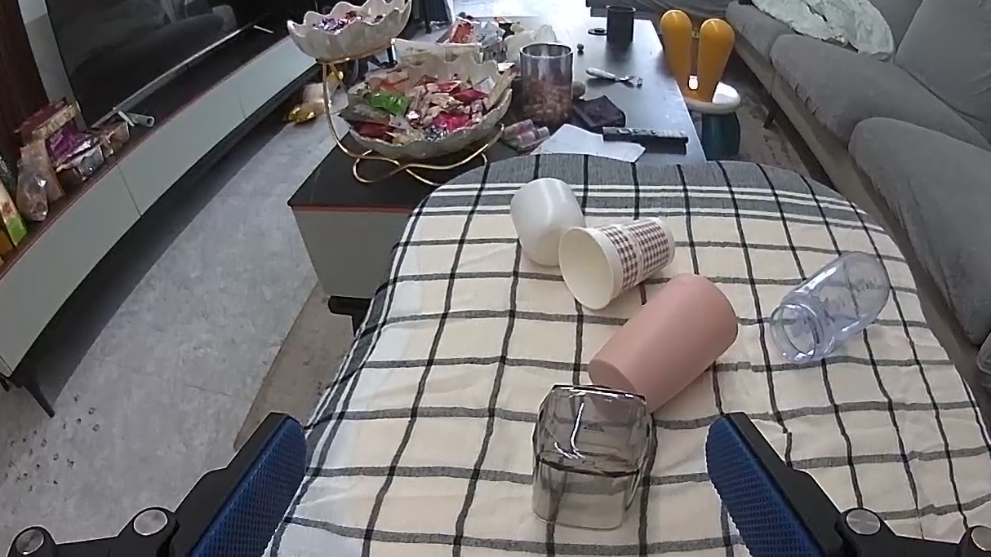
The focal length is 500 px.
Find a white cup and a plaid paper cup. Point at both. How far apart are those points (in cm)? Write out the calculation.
White cup: at (545, 218), depth ≈ 45.6 cm
Plaid paper cup: at (615, 258), depth ≈ 40.8 cm
Gap in the image plane ≈ 6.6 cm
Depth gap = 45.6 − 40.8 = 4.8 cm
Distance = √(gap in the image plane² + depth gap²) = √(6.6² + 4.8²) = 8.2 cm
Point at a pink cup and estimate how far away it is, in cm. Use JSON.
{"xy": [664, 342], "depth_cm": 34.1}
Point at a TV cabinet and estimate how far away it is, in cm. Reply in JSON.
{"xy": [129, 181], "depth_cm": 117.4}
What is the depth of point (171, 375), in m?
1.015
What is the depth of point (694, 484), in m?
0.315
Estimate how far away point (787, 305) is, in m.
0.369
